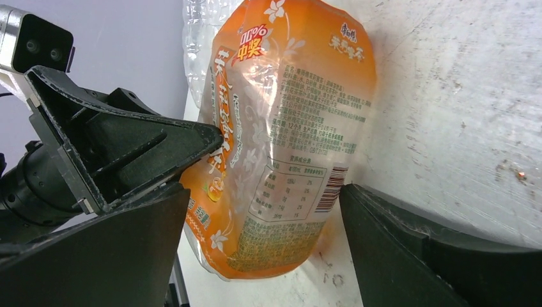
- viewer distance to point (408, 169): 0.125 m
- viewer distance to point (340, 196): 0.144 m
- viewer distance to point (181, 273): 0.470 m
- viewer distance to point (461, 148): 0.107 m
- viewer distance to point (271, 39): 0.118 m
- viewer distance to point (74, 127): 0.171 m
